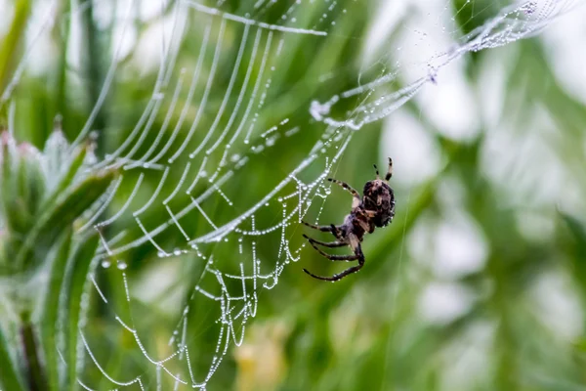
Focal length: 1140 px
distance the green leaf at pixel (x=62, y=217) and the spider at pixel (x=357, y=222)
About 4 centimeters
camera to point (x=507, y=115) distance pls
About 18 centimeters
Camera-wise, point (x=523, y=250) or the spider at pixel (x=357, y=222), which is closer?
The spider at pixel (x=357, y=222)
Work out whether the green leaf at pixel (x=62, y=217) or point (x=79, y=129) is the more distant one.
Point (x=79, y=129)
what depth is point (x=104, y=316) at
About 16 centimeters
